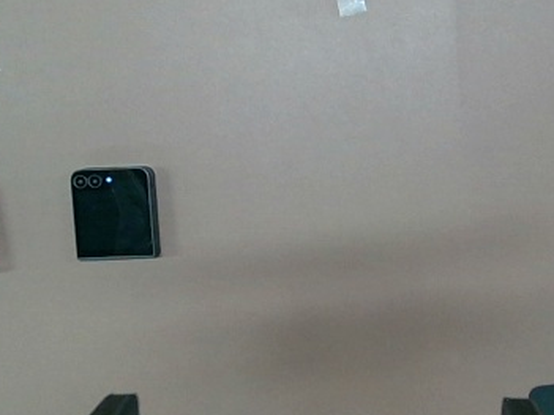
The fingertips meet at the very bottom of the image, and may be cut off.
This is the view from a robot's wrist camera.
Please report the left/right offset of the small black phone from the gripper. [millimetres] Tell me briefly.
Best guess: 215 millimetres left.
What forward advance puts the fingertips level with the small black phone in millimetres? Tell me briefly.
394 millimetres forward.
